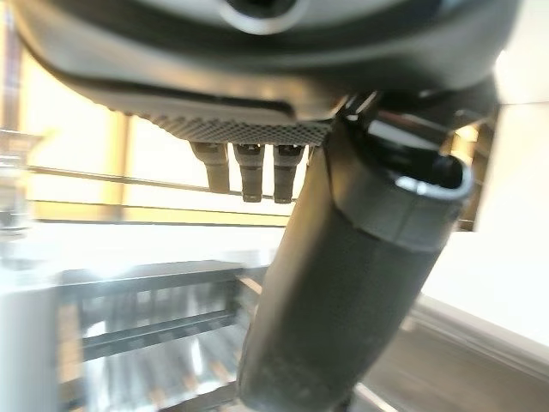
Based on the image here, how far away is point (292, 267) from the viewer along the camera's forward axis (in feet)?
0.205

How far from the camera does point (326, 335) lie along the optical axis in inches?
2.57

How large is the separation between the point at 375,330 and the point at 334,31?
0.062 metres

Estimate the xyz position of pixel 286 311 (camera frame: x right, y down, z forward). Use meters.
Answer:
(0.000, 0.023, 0.065)

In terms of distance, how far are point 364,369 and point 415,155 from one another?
5.5 cm

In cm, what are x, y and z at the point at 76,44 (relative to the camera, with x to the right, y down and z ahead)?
(-3.3, -2.7, 4.1)

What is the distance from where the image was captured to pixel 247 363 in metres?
0.082

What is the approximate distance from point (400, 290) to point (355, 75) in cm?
4.6

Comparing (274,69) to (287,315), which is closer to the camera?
(274,69)

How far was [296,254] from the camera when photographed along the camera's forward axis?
0.203 feet

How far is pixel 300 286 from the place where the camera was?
0.062m

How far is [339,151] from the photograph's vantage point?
0.054 m

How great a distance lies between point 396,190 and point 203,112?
44mm

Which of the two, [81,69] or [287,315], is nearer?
[81,69]

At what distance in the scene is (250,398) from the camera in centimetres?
8.2

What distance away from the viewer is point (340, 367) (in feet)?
0.225

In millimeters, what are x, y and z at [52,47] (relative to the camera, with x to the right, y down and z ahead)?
(-38, -27, 42)

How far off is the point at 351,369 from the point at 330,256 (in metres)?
0.033

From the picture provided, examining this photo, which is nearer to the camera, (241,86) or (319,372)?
(241,86)

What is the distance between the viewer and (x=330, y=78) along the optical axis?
1.85 inches
